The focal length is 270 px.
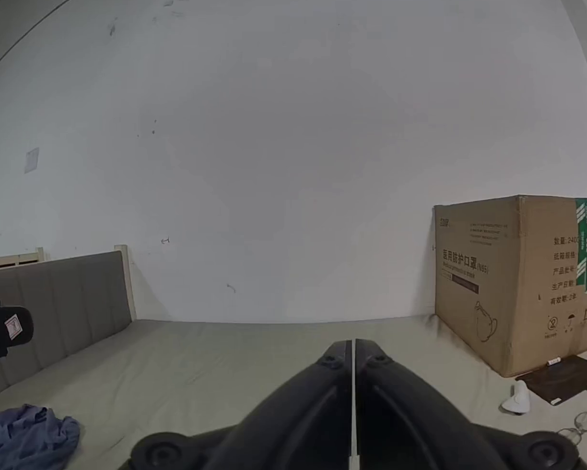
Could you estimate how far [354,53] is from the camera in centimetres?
110.3

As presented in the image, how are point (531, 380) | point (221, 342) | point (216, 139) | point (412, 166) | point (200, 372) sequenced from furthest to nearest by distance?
point (216, 139) → point (412, 166) → point (221, 342) → point (200, 372) → point (531, 380)

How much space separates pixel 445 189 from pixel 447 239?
0.862ft

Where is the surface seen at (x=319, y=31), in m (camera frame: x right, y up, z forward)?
(0.077, 1.018, 1.121)

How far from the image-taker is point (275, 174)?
1.18 metres

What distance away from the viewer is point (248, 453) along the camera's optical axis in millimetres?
50

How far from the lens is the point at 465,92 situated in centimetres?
102.8

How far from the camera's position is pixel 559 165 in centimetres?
94.8

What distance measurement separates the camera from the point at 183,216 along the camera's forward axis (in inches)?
48.93

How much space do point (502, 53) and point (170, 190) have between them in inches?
75.22

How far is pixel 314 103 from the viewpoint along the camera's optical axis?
1.14 metres

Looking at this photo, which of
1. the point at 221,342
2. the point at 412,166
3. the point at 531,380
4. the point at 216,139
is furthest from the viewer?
the point at 216,139

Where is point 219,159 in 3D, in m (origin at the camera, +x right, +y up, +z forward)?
(-0.350, 0.342, 1.209)

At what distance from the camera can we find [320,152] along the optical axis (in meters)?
1.15

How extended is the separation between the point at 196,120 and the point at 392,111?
930 mm

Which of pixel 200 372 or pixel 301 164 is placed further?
pixel 301 164

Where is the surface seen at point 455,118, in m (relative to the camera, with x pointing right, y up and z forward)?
(0.741, 0.562, 1.046)

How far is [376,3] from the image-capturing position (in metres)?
1.06

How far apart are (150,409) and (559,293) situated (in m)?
1.11

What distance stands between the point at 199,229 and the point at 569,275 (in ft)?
4.62

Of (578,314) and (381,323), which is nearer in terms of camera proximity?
(578,314)

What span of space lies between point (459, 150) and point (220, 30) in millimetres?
1392

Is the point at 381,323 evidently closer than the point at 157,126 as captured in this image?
Yes
